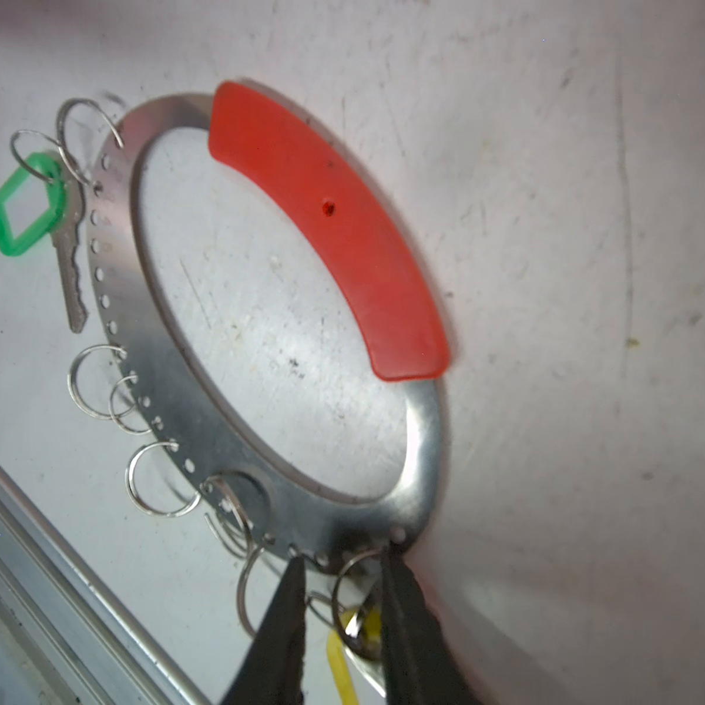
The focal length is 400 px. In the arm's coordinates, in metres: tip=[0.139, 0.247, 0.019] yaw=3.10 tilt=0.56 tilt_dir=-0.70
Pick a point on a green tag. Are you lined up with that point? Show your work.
Green tag: pixel (14, 245)
Going straight down, the gripper lands at: (347, 556)
Error right in the image ≈ -0.135 m
Error up in the image ≈ 0.080 m
Image right, in the arm's axes = (cos(yaw), sin(yaw)) = (cos(3.10), sin(3.10)) = (-0.999, 0.042)
Image up, in the arm's axes = (-sin(yaw), cos(yaw)) = (-0.042, -0.999)
Move = error right × image right + error up × image up = -0.135 × (-0.999, 0.042) + 0.080 × (-0.042, -0.999) = (0.132, -0.086) m
Target = tip + move = (0.139, 0.247) + (0.132, -0.086) = (0.271, 0.161) m
Distance to move = √(0.132² + (-0.086)²) = 0.158 m
Lined up (within 0.02 m)? 0.158 ≥ 0.02, so no
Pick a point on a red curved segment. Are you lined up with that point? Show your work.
Red curved segment: pixel (261, 140)
Going straight down, the gripper lands at: (347, 556)
Error right in the image ≈ -0.022 m
Error up in the image ≈ 0.097 m
Image right, in the arm's axes = (cos(yaw), sin(yaw)) = (cos(3.10), sin(3.10)) = (-0.999, 0.042)
Image up, in the arm's axes = (-sin(yaw), cos(yaw)) = (-0.042, -0.999)
Move = error right × image right + error up × image up = -0.022 × (-0.999, 0.042) + 0.097 × (-0.042, -0.999) = (0.018, -0.098) m
Target = tip + move = (0.139, 0.247) + (0.018, -0.098) = (0.157, 0.149) m
Distance to move = √(0.018² + (-0.098)²) = 0.100 m
Lined up (within 0.02 m)? 0.100 ≥ 0.02, so no
